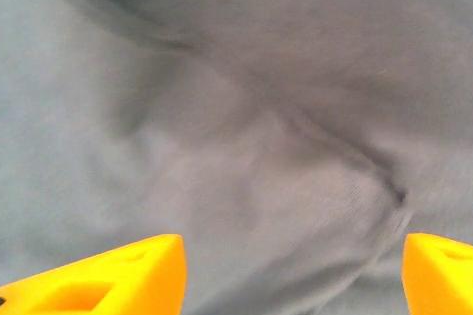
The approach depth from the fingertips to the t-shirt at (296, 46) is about 5.4 centimetres.
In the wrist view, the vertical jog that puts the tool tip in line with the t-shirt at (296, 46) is 3.4 centimetres up.
